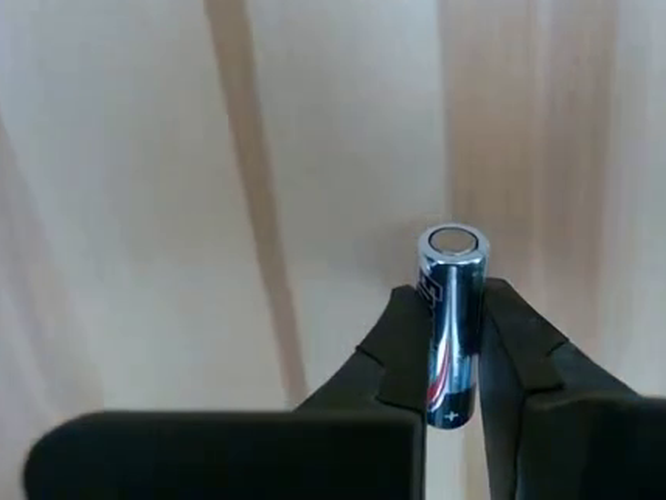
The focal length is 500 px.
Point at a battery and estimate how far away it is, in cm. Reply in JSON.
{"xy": [450, 243], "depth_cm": 9.8}
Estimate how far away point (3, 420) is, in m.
0.124
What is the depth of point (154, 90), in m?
0.098
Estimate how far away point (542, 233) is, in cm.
11.5
